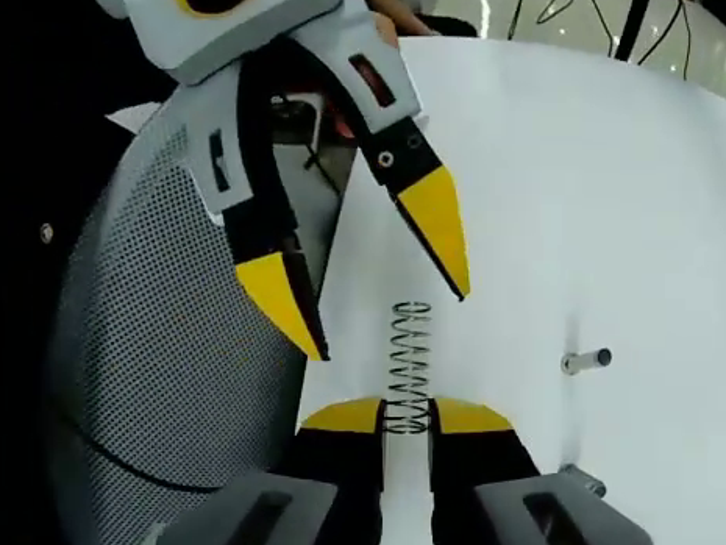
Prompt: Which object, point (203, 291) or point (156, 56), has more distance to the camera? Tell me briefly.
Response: My answer is point (203, 291).

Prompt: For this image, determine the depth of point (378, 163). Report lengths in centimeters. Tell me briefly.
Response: About 11.5 cm from the camera.

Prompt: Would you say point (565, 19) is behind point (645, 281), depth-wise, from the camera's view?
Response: Yes.

